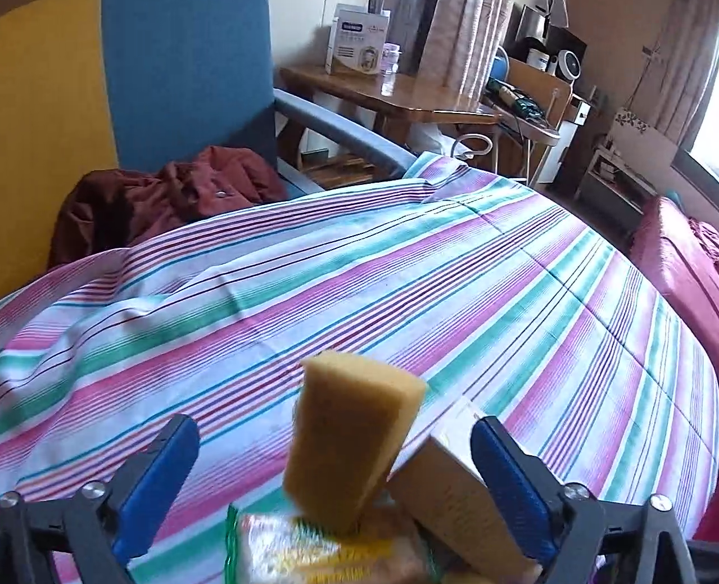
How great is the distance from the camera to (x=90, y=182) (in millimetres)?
333

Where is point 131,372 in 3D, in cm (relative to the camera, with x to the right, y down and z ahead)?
(-14.8, 5.1, 18.5)

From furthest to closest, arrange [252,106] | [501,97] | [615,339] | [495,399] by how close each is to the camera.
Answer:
[501,97]
[252,106]
[615,339]
[495,399]

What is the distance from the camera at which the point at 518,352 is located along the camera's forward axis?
0.921 feet

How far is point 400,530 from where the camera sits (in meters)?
0.147

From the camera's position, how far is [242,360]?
8.77 inches

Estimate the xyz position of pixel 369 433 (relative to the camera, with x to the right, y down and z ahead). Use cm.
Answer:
(0.5, 5.8, 13.5)

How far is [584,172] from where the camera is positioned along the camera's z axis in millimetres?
1967

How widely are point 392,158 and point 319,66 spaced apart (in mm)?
699

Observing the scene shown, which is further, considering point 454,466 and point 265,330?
point 265,330

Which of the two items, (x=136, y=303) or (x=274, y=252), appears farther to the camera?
(x=274, y=252)

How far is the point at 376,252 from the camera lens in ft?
1.098

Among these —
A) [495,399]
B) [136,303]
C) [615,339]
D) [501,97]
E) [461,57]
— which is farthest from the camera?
[501,97]

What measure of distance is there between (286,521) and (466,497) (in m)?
0.090

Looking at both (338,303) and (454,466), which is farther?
(338,303)

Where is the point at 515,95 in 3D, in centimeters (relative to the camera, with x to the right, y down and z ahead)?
(75.1, -94.2, 133.0)

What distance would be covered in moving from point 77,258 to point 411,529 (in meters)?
0.431

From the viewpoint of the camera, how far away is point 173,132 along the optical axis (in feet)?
1.895

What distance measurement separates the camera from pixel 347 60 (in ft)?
2.792

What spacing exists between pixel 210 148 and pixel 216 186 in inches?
7.15

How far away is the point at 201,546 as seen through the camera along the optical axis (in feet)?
0.436

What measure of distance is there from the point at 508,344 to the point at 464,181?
1.066ft

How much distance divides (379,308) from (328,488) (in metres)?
0.166
